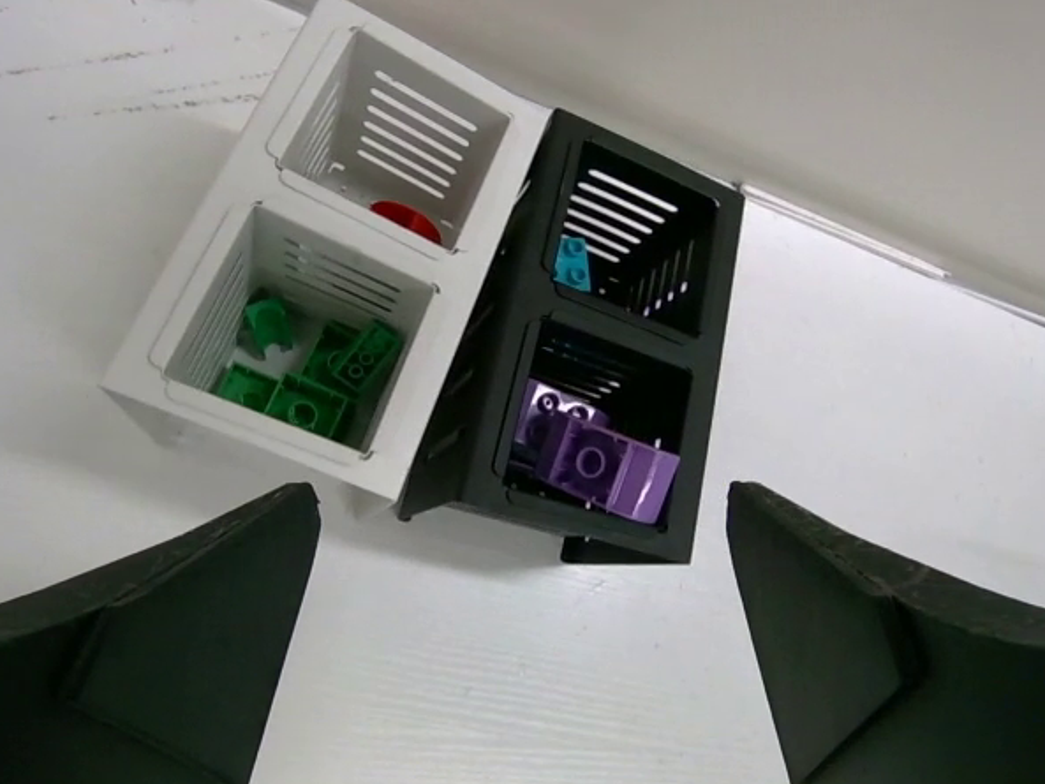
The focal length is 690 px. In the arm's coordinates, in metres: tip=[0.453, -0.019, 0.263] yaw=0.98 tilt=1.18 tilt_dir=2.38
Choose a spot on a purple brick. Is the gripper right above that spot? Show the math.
Purple brick: at (587, 460)
Going straight down, the gripper lands at: (361, 561)
Error right in the picture ≈ 0.079 m
Error up in the picture ≈ 0.037 m
Picture right, in the arm's axes = (cos(yaw), sin(yaw)) = (cos(0.98), sin(0.98)) = (0.557, 0.830)
Picture up, in the arm's axes = (-sin(yaw), cos(yaw)) = (-0.830, 0.557)
Move = error right × picture right + error up × picture up = 0.079 × (0.557, 0.830) + 0.037 × (-0.830, 0.557) = (0.013, 0.086) m
New position = tip + move = (0.453, -0.019) + (0.013, 0.086) = (0.466, 0.067) m
Distance to move = √(0.013² + 0.086²) = 0.087 m
Lined up (within 0.02 m)? 0.087 ≥ 0.02, so no
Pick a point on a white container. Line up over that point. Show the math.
White container: at (286, 226)
Going straight down, the gripper lands at: (361, 561)
Error right in the picture ≈ -0.053 m
Error up in the picture ≈ 0.120 m
Picture right, in the arm's axes = (cos(yaw), sin(yaw)) = (cos(0.98), sin(0.98)) = (0.557, 0.830)
Picture up, in the arm's axes = (-sin(yaw), cos(yaw)) = (-0.830, 0.557)
Move = error right × picture right + error up × picture up = -0.053 × (0.557, 0.830) + 0.120 × (-0.830, 0.557) = (-0.129, 0.023) m
New position = tip + move = (0.453, -0.019) + (-0.129, 0.023) = (0.324, 0.004) m
Distance to move = √((-0.129)² + 0.023²) = 0.131 m
Lined up before moving (within 0.02 m)? 0.131 ≥ 0.02, so no
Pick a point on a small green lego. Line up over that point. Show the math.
Small green lego: at (369, 360)
Going straight down, the gripper lands at: (361, 561)
Error right in the picture ≈ -0.010 m
Error up in the picture ≈ 0.091 m
Picture right, in the arm's axes = (cos(yaw), sin(yaw)) = (cos(0.98), sin(0.98)) = (0.557, 0.830)
Picture up, in the arm's axes = (-sin(yaw), cos(yaw)) = (-0.830, 0.557)
Move = error right × picture right + error up × picture up = -0.010 × (0.557, 0.830) + 0.091 × (-0.830, 0.557) = (-0.081, 0.042) m
New position = tip + move = (0.453, -0.019) + (-0.081, 0.042) = (0.372, 0.023) m
Distance to move = √((-0.081)² + 0.042²) = 0.091 m
Lined up before moving (within 0.02 m)? 0.091 ≥ 0.02, so no
